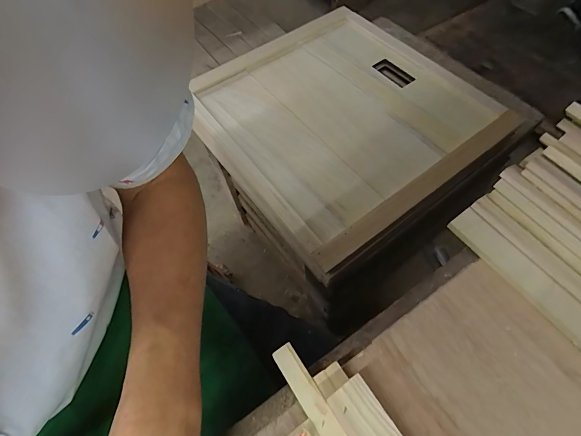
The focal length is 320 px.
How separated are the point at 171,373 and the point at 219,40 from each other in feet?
4.958

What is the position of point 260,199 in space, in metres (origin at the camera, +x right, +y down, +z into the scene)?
(-0.049, -0.031, 0.537)

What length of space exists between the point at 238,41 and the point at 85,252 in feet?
4.648

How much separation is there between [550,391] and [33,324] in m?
0.346

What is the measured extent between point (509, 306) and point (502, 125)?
0.423m

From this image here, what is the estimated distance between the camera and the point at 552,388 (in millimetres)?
225

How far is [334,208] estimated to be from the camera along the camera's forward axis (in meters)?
0.506

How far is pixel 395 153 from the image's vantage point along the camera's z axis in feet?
1.816

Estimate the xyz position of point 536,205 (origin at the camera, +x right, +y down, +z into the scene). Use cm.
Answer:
(20.4, -1.1, 26.4)

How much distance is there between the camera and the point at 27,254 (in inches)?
7.55

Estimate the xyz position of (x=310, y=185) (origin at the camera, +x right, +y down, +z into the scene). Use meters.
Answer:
(0.033, -0.054, 0.529)

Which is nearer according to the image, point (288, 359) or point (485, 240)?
point (288, 359)

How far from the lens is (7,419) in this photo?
20.6 centimetres

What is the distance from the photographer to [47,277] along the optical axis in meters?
0.204

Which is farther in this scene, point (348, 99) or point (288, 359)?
point (348, 99)

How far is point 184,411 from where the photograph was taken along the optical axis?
20.4 centimetres

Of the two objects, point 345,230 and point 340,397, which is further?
point 345,230

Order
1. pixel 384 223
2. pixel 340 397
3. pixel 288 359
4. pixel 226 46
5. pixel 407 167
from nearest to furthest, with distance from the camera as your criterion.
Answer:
pixel 340 397 < pixel 288 359 < pixel 384 223 < pixel 407 167 < pixel 226 46

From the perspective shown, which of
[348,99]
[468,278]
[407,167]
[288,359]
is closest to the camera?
[288,359]

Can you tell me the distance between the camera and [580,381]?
22.4 centimetres

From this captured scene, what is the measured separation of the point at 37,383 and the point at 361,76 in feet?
2.202

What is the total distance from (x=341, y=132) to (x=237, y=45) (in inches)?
40.92

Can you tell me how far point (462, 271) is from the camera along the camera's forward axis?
27.0 centimetres
